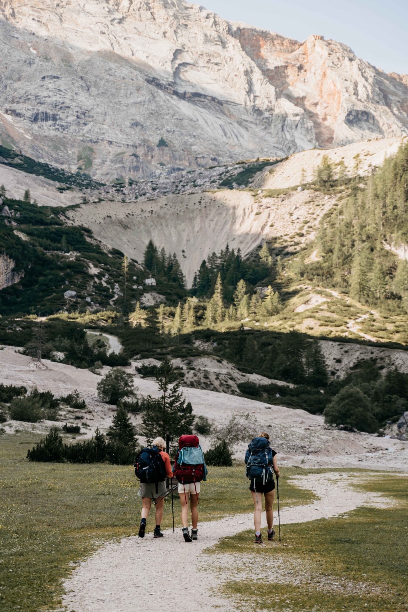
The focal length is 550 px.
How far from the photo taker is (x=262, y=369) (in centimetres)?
7675

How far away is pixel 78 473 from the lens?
65.8 feet

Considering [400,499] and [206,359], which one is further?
[206,359]

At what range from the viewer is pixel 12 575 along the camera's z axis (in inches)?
295

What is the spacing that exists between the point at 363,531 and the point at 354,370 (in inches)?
2606

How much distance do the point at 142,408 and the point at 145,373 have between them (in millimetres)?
16987

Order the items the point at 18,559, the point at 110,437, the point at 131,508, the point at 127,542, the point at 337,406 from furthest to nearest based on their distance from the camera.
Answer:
the point at 337,406 > the point at 110,437 > the point at 131,508 > the point at 127,542 > the point at 18,559

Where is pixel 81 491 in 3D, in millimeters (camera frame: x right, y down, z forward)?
(-3521, 5333, 15919)

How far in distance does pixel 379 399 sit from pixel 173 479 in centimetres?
5534

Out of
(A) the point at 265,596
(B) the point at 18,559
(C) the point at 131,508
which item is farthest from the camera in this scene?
(C) the point at 131,508

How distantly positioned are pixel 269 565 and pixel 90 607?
313 cm

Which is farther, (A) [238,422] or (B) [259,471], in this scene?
(A) [238,422]

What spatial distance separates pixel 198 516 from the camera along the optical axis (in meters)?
12.2

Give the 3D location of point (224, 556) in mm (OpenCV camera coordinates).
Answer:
(340, 4166, 9301)

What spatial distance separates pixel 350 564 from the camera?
28.1 feet

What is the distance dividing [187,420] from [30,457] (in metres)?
13.8

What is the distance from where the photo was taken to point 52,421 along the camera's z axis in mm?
36676

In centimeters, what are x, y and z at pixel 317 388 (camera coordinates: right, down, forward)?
(1517, 1101, 7415)

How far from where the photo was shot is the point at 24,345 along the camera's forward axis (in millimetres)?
62241

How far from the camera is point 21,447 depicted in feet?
88.1

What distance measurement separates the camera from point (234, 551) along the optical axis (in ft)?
31.9

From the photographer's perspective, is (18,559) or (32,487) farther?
(32,487)

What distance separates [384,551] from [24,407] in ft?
96.6
